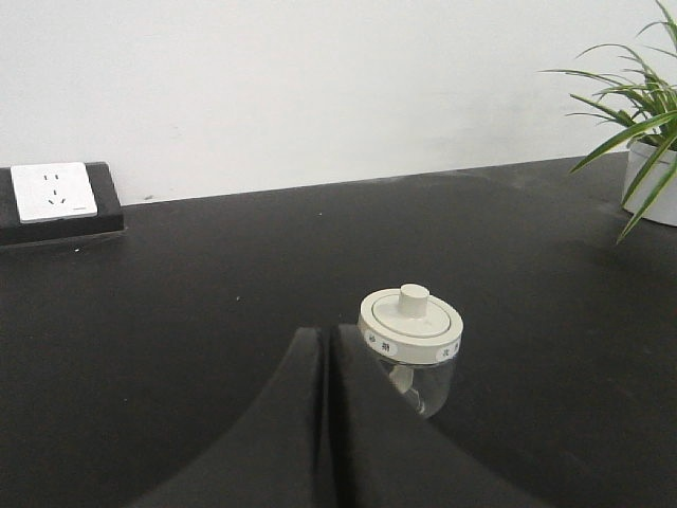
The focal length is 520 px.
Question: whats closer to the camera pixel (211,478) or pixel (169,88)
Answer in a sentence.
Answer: In the comparison between pixel (211,478) and pixel (169,88), the closer to the camera is pixel (211,478).

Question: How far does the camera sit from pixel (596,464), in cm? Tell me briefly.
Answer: The photo places pixel (596,464) at a depth of 39cm.

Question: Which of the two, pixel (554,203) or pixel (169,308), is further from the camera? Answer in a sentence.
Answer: Between pixel (554,203) and pixel (169,308), the more distant from the lens is pixel (554,203).

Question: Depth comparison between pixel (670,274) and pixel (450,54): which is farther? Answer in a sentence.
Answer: From the camera's viewpoint, the farther of pixel (670,274) and pixel (450,54) is pixel (450,54).

